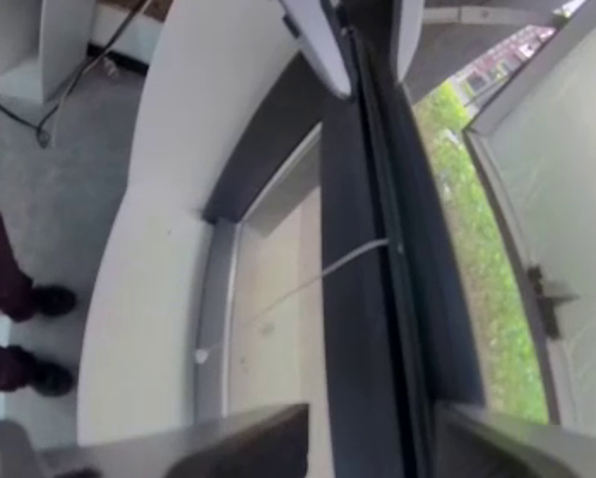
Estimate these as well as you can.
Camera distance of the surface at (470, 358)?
3.8 inches
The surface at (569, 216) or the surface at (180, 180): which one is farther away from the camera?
the surface at (180, 180)
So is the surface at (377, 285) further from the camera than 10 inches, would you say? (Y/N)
N
